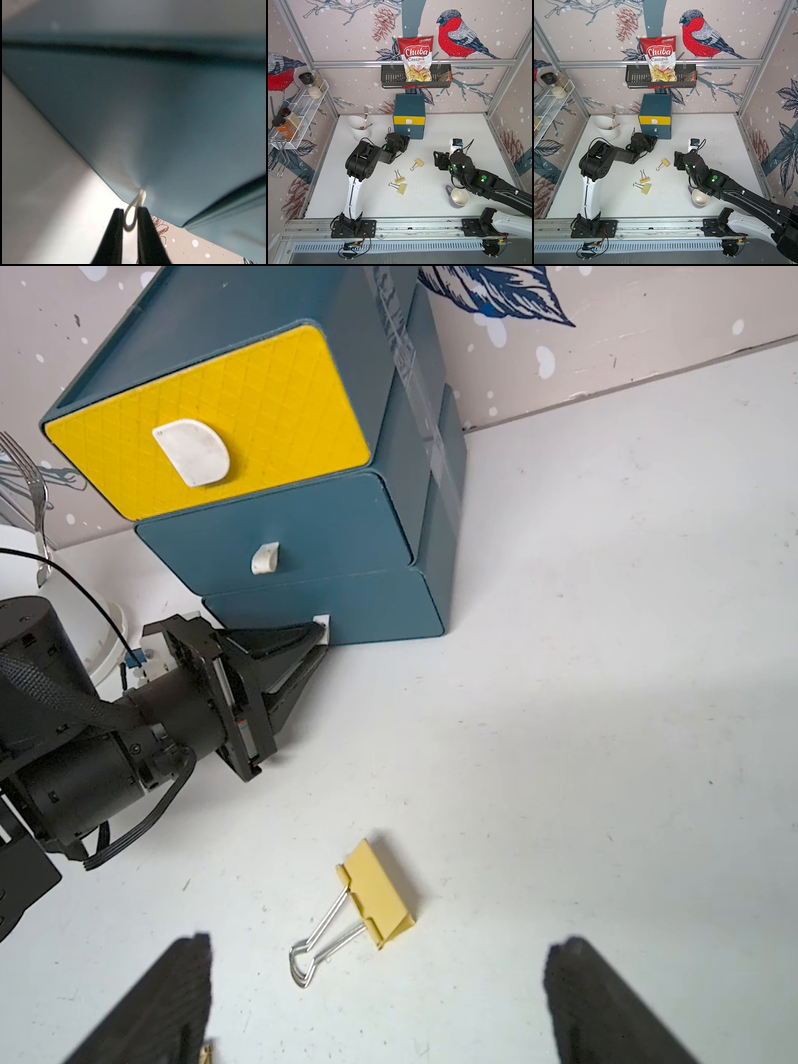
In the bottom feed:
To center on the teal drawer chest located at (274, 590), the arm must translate left.
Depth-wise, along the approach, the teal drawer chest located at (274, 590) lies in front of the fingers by 30.0 centimeters.
